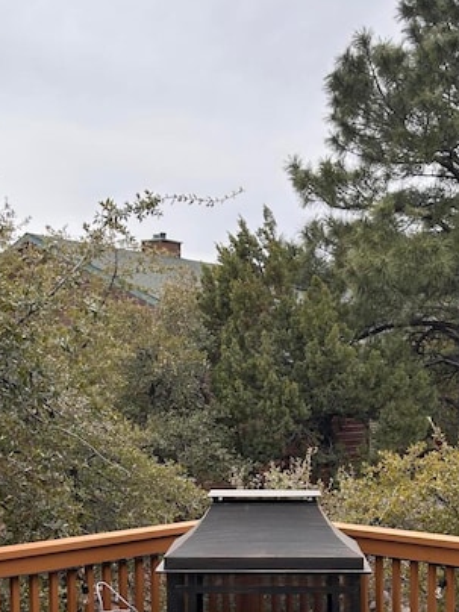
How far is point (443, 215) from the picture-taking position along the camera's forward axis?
477 inches

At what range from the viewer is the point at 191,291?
1506 centimetres

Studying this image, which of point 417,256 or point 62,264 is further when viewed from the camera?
point 417,256

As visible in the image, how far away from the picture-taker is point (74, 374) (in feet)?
18.4

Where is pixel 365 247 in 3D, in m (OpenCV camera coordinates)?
(1.91, -0.79, 11.80)

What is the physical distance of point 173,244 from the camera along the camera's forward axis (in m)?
20.4

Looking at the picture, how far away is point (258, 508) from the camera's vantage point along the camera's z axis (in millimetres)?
4085

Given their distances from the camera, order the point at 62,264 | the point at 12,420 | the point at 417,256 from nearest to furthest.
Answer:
the point at 12,420
the point at 62,264
the point at 417,256

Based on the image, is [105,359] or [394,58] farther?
[394,58]

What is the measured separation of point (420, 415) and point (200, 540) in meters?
8.89

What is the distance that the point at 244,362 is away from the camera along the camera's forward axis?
41.9 ft

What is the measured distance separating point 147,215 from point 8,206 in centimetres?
263

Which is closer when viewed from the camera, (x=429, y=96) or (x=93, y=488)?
(x=93, y=488)

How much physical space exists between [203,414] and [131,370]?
141cm

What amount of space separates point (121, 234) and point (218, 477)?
6.71 m

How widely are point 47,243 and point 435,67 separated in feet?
25.0

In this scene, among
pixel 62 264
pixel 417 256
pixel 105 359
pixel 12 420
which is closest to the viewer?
pixel 12 420

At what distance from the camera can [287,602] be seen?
417cm

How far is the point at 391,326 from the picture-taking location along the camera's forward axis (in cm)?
1250

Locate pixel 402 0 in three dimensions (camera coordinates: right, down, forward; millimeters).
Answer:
(2554, -4414, 12935)

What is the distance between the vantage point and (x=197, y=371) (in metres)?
13.4

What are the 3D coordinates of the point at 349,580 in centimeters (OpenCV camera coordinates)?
(47, 109, 317)

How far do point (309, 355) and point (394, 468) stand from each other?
540 cm
